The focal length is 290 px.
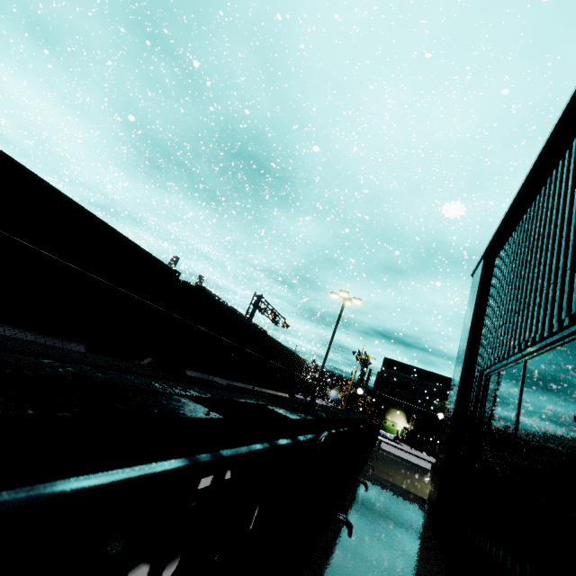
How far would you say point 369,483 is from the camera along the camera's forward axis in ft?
16.8

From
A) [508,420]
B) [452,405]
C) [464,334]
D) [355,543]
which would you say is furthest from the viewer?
[464,334]

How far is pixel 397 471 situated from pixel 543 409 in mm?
5952

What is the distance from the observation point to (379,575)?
91.5 inches

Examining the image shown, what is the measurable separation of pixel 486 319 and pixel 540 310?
8.45ft

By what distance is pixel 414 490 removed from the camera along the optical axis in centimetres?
602

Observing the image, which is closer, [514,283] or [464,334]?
[514,283]

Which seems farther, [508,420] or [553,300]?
[508,420]

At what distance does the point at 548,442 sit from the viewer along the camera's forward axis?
265 centimetres

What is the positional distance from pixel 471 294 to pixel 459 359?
1.59 m

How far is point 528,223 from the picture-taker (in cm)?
445

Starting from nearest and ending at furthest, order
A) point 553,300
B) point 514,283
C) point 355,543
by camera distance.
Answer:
point 355,543, point 553,300, point 514,283

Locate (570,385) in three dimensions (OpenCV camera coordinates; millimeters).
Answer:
(2486, 860, 2537)

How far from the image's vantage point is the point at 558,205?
3467mm

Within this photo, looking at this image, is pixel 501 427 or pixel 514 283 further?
pixel 514 283

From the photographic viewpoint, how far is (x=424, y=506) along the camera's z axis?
5094mm

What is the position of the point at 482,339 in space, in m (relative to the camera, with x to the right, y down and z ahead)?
(3.68, 0.98, 5.44)

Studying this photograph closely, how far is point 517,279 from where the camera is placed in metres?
4.32

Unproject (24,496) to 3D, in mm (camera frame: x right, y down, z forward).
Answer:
(-241, 191, 264)

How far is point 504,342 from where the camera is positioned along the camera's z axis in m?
4.16

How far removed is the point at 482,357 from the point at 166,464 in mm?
6013

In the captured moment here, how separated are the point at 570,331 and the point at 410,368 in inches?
2688

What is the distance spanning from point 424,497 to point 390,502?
1981 millimetres
